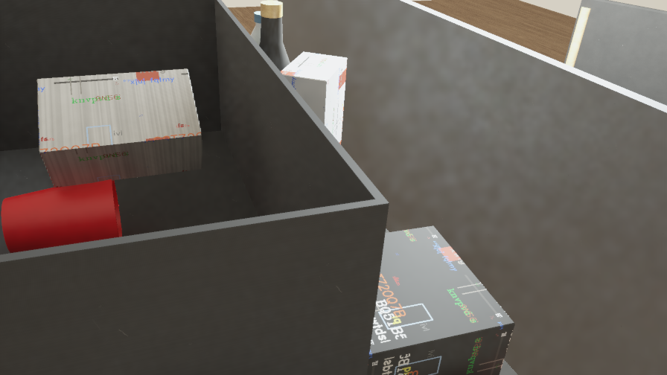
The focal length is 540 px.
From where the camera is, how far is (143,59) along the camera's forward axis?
807 mm

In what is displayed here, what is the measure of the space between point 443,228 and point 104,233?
25.34 inches

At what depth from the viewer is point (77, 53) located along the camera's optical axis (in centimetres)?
77.2

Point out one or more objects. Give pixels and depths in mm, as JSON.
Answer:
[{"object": "cup", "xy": [61, 216], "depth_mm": 555}, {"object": "box", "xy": [117, 126], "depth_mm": 550}]

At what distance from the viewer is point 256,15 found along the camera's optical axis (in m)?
0.851

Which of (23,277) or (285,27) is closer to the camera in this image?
(23,277)

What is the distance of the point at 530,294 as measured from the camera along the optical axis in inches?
32.87

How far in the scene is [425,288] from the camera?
48.3cm

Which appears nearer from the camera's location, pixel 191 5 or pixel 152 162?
pixel 152 162

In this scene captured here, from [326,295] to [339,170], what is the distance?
0.292 feet

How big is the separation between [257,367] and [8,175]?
22.41 inches

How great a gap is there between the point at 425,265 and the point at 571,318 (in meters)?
0.373

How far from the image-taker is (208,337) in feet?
1.079

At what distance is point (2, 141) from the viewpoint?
31.34 inches

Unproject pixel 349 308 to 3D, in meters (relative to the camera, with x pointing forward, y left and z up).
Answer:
(0.360, -0.011, -0.081)

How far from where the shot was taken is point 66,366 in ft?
0.994

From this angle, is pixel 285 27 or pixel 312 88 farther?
pixel 285 27

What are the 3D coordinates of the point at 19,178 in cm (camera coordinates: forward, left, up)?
(73.9, 43.0, 1.3)
